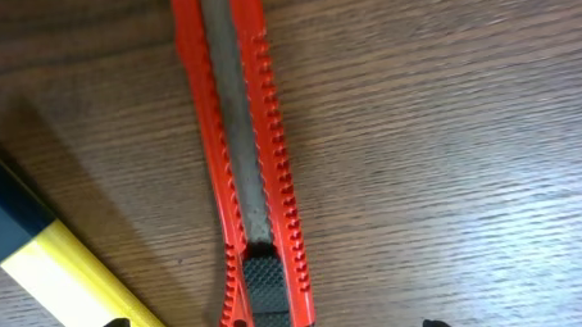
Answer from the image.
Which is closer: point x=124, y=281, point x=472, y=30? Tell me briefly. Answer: Measured from the camera, the closer of point x=124, y=281 and point x=472, y=30 is point x=472, y=30.
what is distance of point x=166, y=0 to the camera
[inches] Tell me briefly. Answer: Along the camera's viewing axis, point x=166, y=0 is 4.8 inches out.
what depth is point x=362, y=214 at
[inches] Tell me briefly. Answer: From the lens, point x=362, y=214 is about 5.5 inches away.
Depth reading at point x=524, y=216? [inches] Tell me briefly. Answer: Looking through the camera, point x=524, y=216 is about 5.5 inches away.
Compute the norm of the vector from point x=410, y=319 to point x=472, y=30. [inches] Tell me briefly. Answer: Straight-line distance, point x=410, y=319 to point x=472, y=30: 4.0 inches.
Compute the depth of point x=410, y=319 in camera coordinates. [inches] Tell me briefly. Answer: The distance between the lens and point x=410, y=319 is 6.0 inches.
